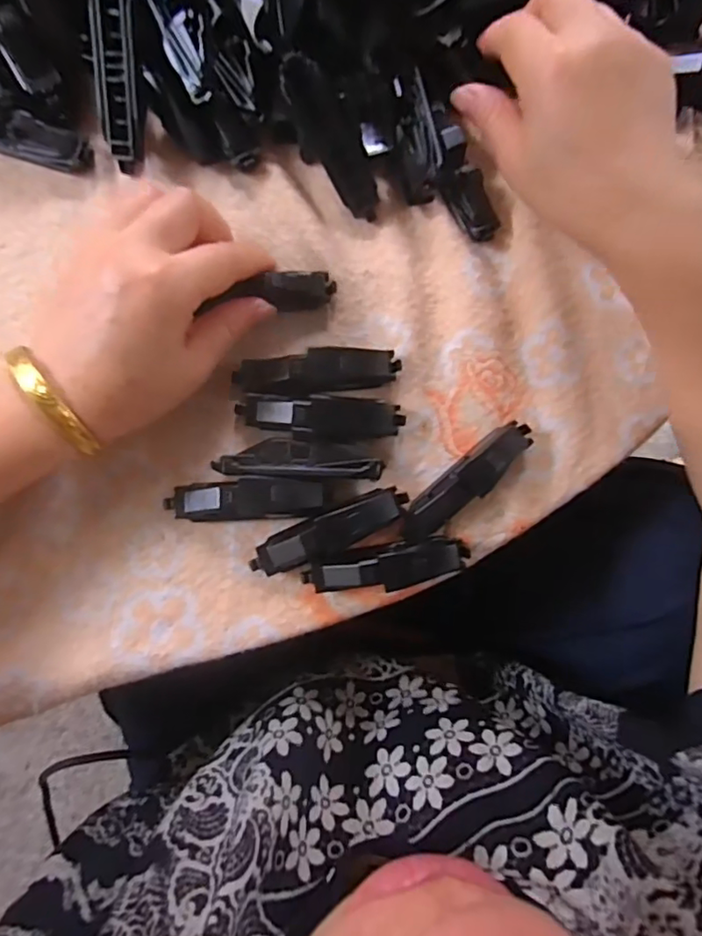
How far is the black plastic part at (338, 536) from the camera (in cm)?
27.5
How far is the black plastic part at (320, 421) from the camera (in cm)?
28.0
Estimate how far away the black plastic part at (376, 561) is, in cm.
27.6
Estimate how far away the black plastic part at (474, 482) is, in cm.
28.4
